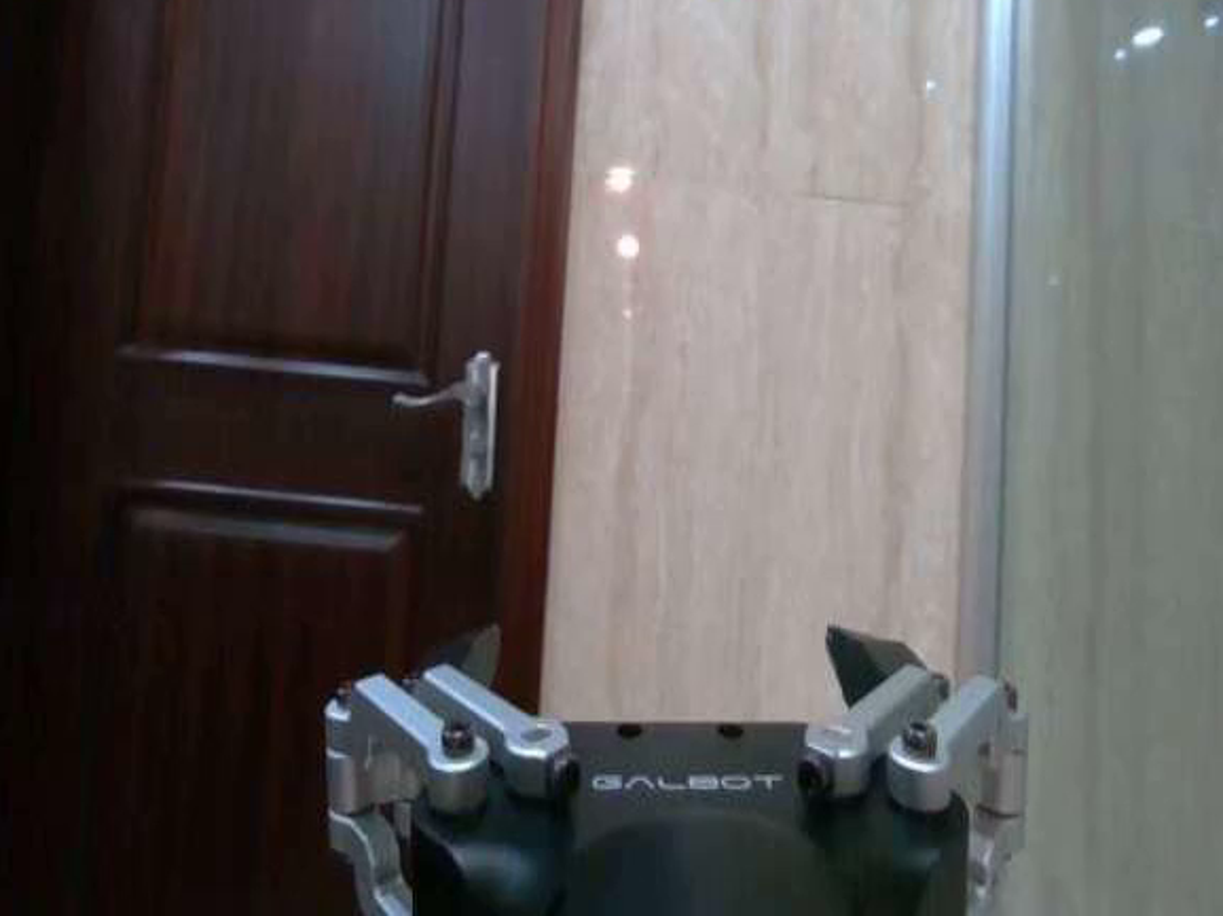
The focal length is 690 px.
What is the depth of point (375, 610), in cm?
95.5
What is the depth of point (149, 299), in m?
0.98
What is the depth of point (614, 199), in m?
0.89
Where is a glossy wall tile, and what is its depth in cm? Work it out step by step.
Position in the image: (627, 210)
Endpoints: (565, 302), (966, 315)
Size in the image = √((966 − 565)² + (315 − 302)²) = 401 px
True size ≈ 51.4 cm
Depth = focal length × true size ÷ size in the image = 690 × 51.4 ÷ 401 = 88.4 cm
